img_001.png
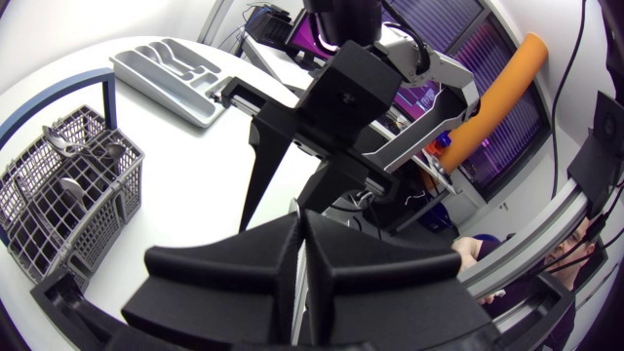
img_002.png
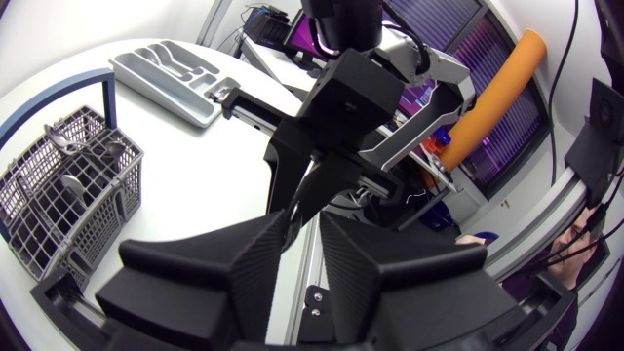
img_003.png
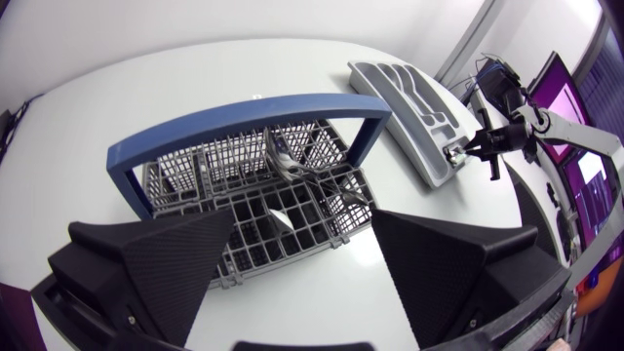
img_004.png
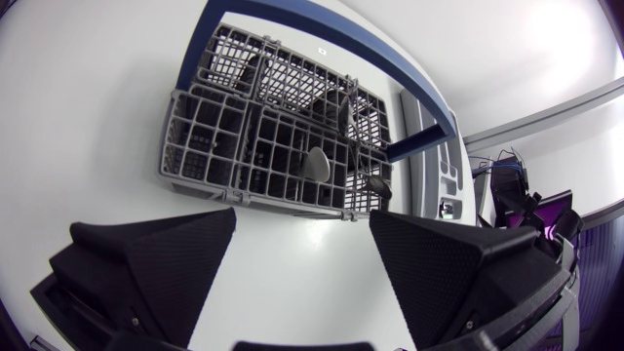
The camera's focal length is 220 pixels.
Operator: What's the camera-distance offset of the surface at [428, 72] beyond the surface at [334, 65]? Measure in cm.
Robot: Seen from the camera, the surface at [428, 72] lies further off than the surface at [334, 65] by about 32.8cm.
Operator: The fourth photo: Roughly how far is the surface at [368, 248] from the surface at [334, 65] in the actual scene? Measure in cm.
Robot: The direct distance between the surface at [368, 248] and the surface at [334, 65] works out to 34.9cm.
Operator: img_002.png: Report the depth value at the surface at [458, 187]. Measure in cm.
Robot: The photo places the surface at [458, 187] at a depth of 247.7cm.
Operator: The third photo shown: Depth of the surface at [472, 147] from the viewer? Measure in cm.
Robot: Along the camera's viewing axis, the surface at [472, 147] is 40.7cm out.
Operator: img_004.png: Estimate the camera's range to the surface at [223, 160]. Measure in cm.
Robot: Looking through the camera, the surface at [223, 160] is about 14.5cm away.
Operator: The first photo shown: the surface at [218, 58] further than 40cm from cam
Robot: yes
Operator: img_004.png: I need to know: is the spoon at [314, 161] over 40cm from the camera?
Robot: no
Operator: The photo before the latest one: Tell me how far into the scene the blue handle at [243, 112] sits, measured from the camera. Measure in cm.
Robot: The blue handle at [243, 112] has a depth from the camera of 11.5cm.
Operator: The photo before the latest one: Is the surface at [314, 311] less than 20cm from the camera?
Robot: no
